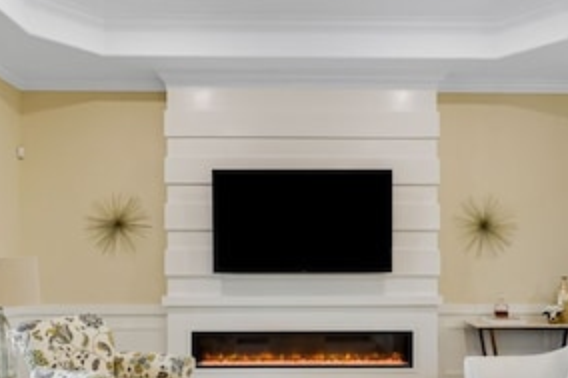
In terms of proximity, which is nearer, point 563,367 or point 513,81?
point 563,367

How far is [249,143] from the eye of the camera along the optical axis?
189 inches

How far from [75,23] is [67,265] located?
76.8 inches

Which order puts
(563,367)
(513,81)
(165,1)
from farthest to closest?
1. (513,81)
2. (165,1)
3. (563,367)

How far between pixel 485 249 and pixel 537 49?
1643 mm

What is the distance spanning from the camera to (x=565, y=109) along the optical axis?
4.93m

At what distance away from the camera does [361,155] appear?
4772 millimetres

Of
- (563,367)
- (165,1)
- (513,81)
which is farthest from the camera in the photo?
(513,81)

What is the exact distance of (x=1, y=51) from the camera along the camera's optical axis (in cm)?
442

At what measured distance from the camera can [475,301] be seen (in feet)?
15.5

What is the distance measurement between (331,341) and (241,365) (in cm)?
79

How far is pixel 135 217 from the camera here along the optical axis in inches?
192

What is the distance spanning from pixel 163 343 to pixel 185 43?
2.44 metres

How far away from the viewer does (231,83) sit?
15.9 ft

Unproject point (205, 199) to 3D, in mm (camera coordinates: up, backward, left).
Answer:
(-110, -4807, 655)

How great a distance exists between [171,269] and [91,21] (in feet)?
6.47

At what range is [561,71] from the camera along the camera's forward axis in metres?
4.68

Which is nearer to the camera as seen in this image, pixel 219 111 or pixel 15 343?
pixel 15 343

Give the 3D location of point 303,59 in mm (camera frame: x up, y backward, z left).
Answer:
(955, -4426, -158)

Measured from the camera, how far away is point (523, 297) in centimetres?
469

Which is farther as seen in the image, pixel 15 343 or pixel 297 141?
pixel 297 141

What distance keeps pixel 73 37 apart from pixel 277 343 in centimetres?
282

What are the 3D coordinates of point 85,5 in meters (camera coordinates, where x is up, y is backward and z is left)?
(1.25, -4.22, 1.38)
